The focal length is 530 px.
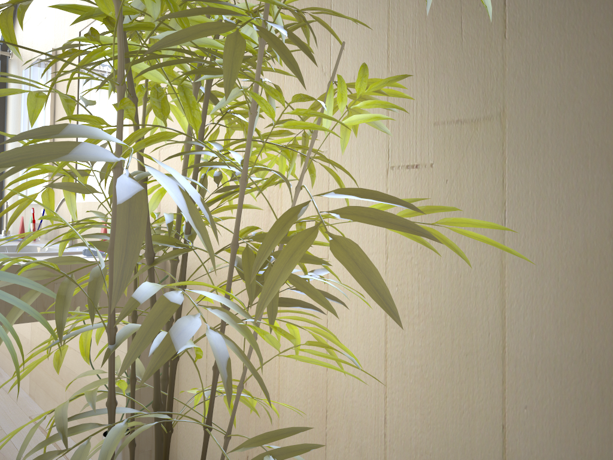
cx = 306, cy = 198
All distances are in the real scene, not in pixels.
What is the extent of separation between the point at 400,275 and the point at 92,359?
145cm

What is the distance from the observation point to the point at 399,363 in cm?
109

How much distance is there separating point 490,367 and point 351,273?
606mm

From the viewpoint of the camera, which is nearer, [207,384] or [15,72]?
[207,384]

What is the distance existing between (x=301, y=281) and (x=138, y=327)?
0.21 m

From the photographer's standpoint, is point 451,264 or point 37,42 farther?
point 37,42

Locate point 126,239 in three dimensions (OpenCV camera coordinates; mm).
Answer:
(-116, 27, 342)

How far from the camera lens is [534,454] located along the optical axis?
34.3 inches

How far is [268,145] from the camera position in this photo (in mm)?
875

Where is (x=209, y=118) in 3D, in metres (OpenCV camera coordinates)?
(-0.31, -0.25, 1.69)

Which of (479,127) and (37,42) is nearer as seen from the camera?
(479,127)

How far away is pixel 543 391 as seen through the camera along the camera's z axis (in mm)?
863

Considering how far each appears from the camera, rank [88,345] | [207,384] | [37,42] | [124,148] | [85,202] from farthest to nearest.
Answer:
[37,42], [85,202], [207,384], [88,345], [124,148]

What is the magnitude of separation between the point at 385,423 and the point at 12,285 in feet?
3.77

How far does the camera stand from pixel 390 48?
3.71 ft

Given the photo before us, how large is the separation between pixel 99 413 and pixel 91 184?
6.68 feet

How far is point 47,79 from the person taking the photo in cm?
300

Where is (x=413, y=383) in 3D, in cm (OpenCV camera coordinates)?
(21, 37, 106)

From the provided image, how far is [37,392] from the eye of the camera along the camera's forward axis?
257 cm

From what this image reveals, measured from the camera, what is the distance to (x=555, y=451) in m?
0.85

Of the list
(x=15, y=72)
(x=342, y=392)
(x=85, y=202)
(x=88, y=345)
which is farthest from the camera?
(x=15, y=72)

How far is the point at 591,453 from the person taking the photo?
0.81 m

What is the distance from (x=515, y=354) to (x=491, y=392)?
0.09m
